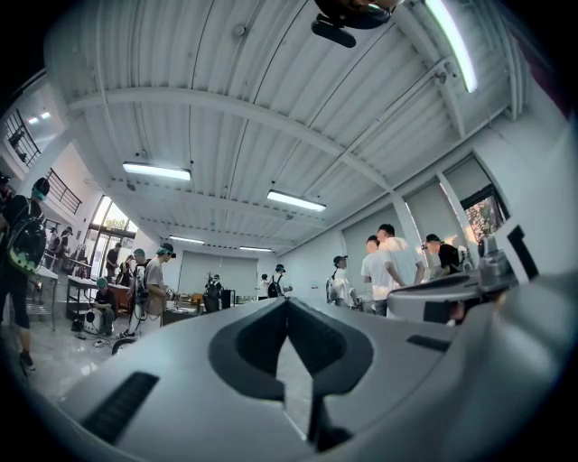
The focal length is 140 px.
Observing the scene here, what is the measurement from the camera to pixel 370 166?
82.35 inches

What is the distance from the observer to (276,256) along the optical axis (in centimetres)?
533.5

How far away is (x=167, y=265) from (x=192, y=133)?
4691 millimetres

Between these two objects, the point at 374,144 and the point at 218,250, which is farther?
the point at 218,250

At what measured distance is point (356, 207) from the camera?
308.4 cm

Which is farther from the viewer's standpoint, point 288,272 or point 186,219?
point 288,272

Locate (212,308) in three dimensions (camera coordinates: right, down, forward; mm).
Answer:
(-1211, 1251, 1846)

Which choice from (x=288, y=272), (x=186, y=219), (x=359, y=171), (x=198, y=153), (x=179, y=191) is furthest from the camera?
(x=288, y=272)

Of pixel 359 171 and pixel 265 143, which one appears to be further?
pixel 359 171

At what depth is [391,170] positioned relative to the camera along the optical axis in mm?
2151

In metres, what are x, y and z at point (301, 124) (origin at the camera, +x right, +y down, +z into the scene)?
(0.155, -1.285, 1.416)

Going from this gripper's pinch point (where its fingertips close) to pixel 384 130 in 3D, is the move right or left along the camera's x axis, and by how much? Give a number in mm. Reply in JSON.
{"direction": "right", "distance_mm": 1344}

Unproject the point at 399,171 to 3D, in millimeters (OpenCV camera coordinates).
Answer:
(2206, -1162, 2145)

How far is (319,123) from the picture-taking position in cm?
142.9

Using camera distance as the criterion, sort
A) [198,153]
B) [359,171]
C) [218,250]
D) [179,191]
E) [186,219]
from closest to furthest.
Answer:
[198,153] → [359,171] → [179,191] → [186,219] → [218,250]

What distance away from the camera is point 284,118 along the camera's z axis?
1.304 meters

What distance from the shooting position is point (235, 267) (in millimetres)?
4615

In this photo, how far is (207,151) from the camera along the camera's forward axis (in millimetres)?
1640

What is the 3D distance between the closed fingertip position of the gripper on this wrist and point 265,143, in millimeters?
2028

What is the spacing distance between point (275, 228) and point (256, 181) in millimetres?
2058

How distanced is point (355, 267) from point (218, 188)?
146.19 inches

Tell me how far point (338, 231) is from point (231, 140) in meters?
3.423

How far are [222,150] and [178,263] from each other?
4.494m

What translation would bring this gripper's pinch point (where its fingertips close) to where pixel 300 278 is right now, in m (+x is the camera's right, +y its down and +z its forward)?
(0.417, 1.680, 4.615)

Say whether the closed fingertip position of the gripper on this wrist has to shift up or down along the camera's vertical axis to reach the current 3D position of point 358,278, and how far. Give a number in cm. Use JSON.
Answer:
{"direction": "down", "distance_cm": 118.7}

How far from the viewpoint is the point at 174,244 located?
13.248 feet

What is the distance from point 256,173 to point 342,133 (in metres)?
1.470
